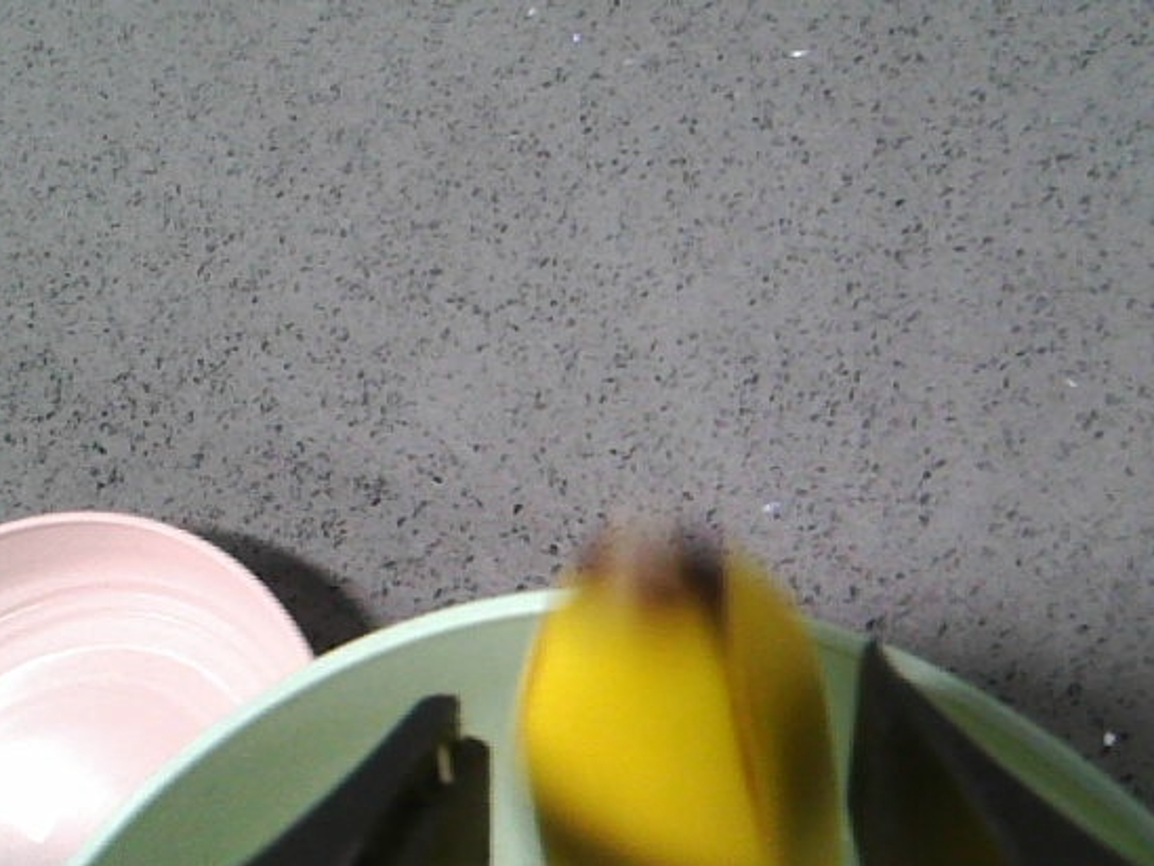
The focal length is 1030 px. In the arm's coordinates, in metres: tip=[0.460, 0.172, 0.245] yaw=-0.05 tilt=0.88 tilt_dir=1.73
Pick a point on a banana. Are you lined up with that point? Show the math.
Banana: at (675, 740)
Going straight down, the gripper lands at: (669, 764)
Gap right in the picture ~ 0.002 m
Gap up in the picture ~ 0.002 m
Picture right, in the arm's axes = (cos(yaw), sin(yaw)) = (cos(-0.05), sin(-0.05)) = (0.999, -0.050)
Picture up, in the arm's axes = (-sin(yaw), cos(yaw)) = (0.050, 0.999)
Move = gap right * picture right + gap up * picture up = 0.002 * (0.999, -0.050) + 0.002 * (0.050, 0.999) = (0.002, 0.002) m
Goal = tip + move = (0.460, 0.172) + (0.002, 0.002) = (0.462, 0.174) m
Distance to move = sqrt(0.002**2 + 0.002**2) = 0.003 m
Lined up (within 0.02 m)? 0.003 < 0.02, so yes
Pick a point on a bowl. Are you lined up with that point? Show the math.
Bowl: at (263, 766)
Going straight down, the gripper lands at: (669, 764)
Gap right in the picture ~ -0.076 m
Gap up in the picture ~ 0.012 m
Picture right, in the arm's axes = (cos(yaw), sin(yaw)) = (cos(-0.05), sin(-0.05)) = (0.999, -0.050)
Picture up, in the arm's axes = (-sin(yaw), cos(yaw)) = (0.050, 0.999)
Move = gap right * picture right + gap up * picture up = -0.076 * (0.999, -0.050) + 0.012 * (0.050, 0.999) = (-0.075, 0.016) m
Goal = tip + move = (0.460, 0.172) + (-0.075, 0.016) = (0.385, 0.188) m
Distance to move = sqrt((-0.075)**2 + 0.016**2) = 0.077 m
Lined up (within 0.02 m)? 0.077 >= 0.02, so no
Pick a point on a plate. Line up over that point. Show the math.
Plate: at (125, 631)
Going straight down, the gripper lands at: (669, 764)
Gap right in the picture ~ -0.176 m
Gap up in the picture ~ 0.071 m
Picture right, in the arm's axes = (cos(yaw), sin(yaw)) = (cos(-0.05), sin(-0.05)) = (0.999, -0.050)
Picture up, in the arm's axes = (-sin(yaw), cos(yaw)) = (0.050, 0.999)
Move = gap right * picture right + gap up * picture up = -0.176 * (0.999, -0.050) + 0.071 * (0.050, 0.999) = (-0.172, 0.080) m
Goal = tip + move = (0.460, 0.172) + (-0.172, 0.080) = (0.288, 0.252) m
Distance to move = sqrt((-0.172)**2 + 0.080**2) = 0.190 m
Lined up to begin with (within 0.02 m)? 0.190 >= 0.02, so no
